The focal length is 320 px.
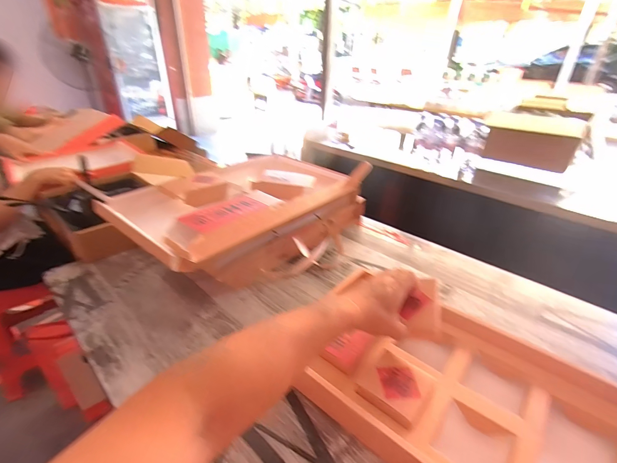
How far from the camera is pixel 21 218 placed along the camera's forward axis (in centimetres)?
108.6

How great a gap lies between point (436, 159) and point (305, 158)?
2.016 feet

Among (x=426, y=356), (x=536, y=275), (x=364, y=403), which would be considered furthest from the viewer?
(x=536, y=275)

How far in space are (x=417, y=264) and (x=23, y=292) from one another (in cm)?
138.7

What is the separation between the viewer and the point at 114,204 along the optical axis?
667 mm

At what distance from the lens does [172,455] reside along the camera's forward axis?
231mm

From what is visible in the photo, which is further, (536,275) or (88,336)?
(536,275)

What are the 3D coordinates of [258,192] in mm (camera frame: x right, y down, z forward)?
(-122, -96, 789)

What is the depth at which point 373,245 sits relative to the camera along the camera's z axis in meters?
0.90

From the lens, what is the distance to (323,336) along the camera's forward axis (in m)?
0.37

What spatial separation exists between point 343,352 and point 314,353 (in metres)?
0.16

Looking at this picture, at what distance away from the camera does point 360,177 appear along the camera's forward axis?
33.05 inches

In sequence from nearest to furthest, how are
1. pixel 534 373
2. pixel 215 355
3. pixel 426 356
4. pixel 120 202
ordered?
pixel 215 355 < pixel 534 373 < pixel 426 356 < pixel 120 202

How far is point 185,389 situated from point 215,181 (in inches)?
23.08

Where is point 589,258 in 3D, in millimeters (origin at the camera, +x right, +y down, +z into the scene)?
(1232, 119, 1406)

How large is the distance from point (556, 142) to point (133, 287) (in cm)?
141.6

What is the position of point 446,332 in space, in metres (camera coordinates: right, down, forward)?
(0.249, 0.183, 0.580)

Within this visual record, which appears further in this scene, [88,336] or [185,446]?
[88,336]

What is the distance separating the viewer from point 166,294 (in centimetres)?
70.9

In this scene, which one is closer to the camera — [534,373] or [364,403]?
[364,403]

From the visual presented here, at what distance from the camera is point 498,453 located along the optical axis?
415 millimetres

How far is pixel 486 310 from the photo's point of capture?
670 mm

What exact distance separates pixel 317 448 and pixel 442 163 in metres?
1.10
